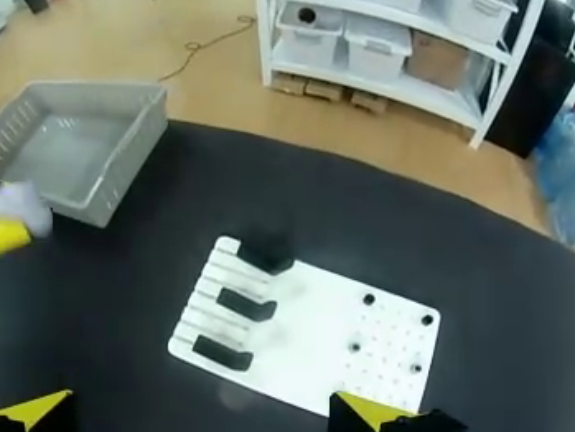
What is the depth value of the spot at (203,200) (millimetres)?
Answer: 469mm
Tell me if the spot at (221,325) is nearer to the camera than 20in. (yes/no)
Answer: yes
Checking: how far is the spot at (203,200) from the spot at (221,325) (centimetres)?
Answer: 18.0cm
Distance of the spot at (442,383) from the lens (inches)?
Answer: 13.8in
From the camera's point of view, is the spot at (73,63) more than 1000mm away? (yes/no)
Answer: yes
